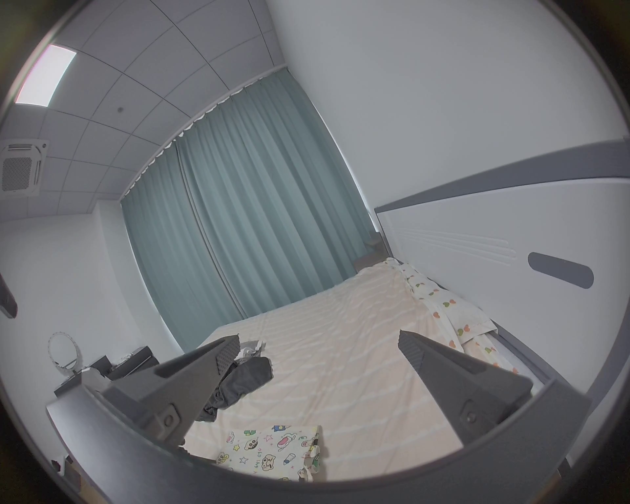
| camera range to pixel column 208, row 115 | 1558 millimeters |
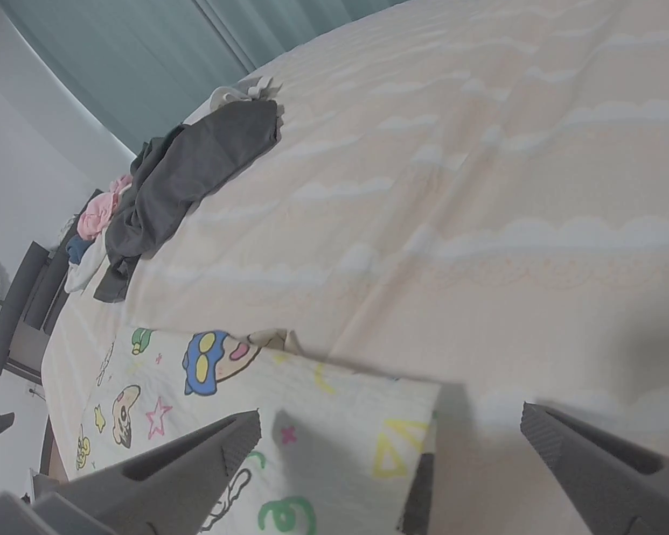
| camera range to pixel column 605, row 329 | 74 millimeters |
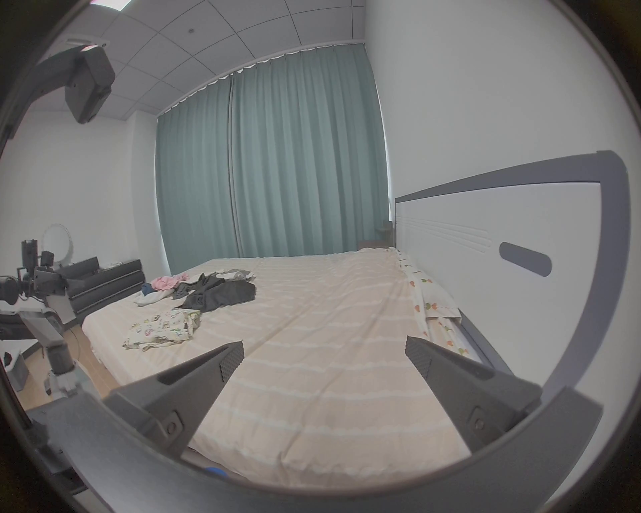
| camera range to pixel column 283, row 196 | 1790 millimeters |
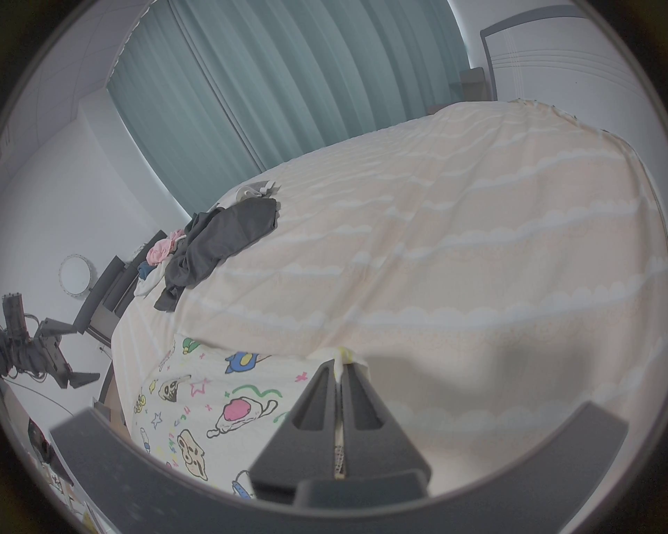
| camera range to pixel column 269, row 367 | 127 millimeters |
